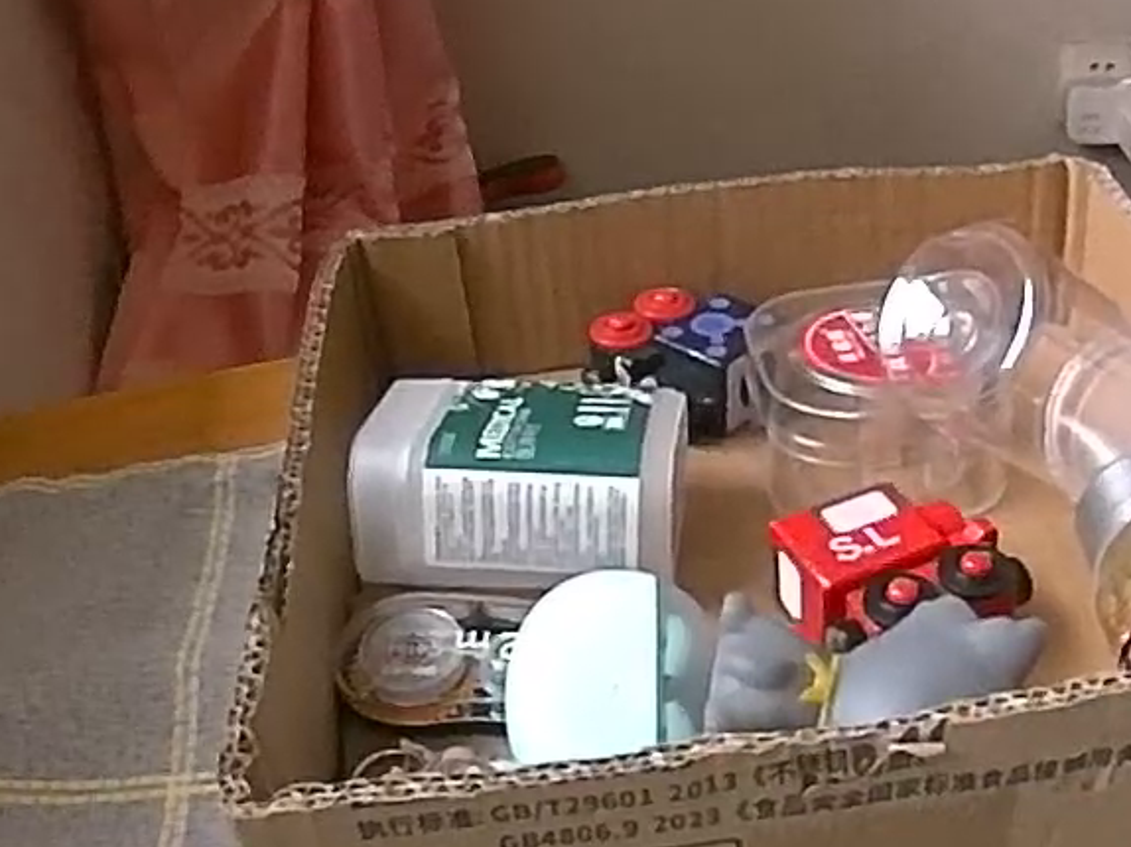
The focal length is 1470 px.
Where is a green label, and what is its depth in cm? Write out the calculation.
Location: (590, 430)
Endpoints: (433, 422), (646, 433)
Apparent size = √((646 - 433)² + (433 - 422)²) = 213 px
Physical size ≈ 5.5 cm
Distance = focal length · physical size / apparent size = 1470 · 5.5 / 213 = 38.0 cm
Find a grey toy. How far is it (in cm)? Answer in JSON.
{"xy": [950, 652], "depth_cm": 30.0}
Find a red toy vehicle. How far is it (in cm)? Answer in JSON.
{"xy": [862, 556], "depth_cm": 34.1}
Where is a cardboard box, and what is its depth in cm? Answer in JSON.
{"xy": [1092, 796], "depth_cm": 26.9}
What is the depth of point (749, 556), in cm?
39.2
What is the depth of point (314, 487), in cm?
37.0
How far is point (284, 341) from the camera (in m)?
0.94
